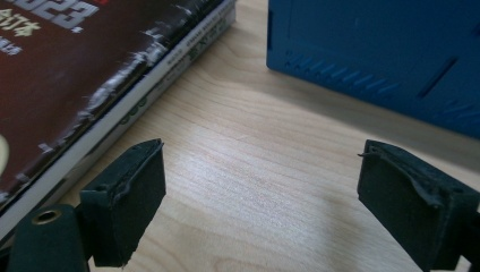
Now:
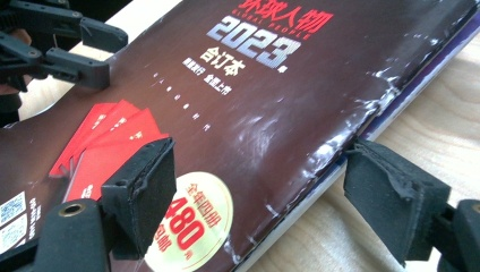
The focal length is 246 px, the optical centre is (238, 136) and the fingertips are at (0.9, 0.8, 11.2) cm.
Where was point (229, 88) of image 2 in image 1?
[19, 49]
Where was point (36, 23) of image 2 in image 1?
out of view
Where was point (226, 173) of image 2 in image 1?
[5, 126]
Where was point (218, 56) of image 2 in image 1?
[10, 17]
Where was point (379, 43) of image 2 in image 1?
[154, 10]
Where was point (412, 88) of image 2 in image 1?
[177, 45]
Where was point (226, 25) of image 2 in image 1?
out of view
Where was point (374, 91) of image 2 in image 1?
[142, 45]
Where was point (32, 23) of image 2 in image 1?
out of view
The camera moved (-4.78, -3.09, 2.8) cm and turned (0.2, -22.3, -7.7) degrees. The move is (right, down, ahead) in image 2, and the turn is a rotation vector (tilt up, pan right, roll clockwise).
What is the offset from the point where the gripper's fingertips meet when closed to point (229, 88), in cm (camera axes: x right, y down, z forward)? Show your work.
Match in image 1: (19, 49)
Lens distortion: small
Corrected for the turn = (19, 49) rotated by (-0.2, 22.3, 7.7) degrees = (161, 50)
Disparity in x = 161 - 229 = -68 px
Pixels from centre = 161 - 238 = -77 px
Depth = (focal length × move right - pixels from centre × move ahead) / disparity = (246 × (-4.78) - (-77) × 2.8) / (-68) = (-1175.88 - (-215.6)) / (-68) = -960.28 / (-68) = 14.1 cm
Right of the camera = (x - centre x) × depth / focal length = (229 - 238) × 14.1 / 246 = -0.5 cm
Down from the camera = (y - centre y) × depth / focal length = (88 - 136) × 14.1 / 246 = -2.8 cm
Offset = (right, down, depth) - fingertips = (-0.5, -2.8, 14.1) - (0.9, 0.8, 11.2) = (-1.4, -3.6, 2.9) cm
Would the fingertips close on that exact spot? no
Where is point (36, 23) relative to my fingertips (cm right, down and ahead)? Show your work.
Match in image 1: out of view, so can't triangulate
Estimated depth ≈ 20.3 cm
Right of the camera ≈ -16.8 cm
Down from the camera ≈ -9.4 cm
Offset = (right, down, depth) - fingertips = (-16.8, -9.4, 20.3) - (0.9, 0.8, 11.2) = (-17.7, -10.2, 9.1) cm
Would the fingertips close on that exact spot? no
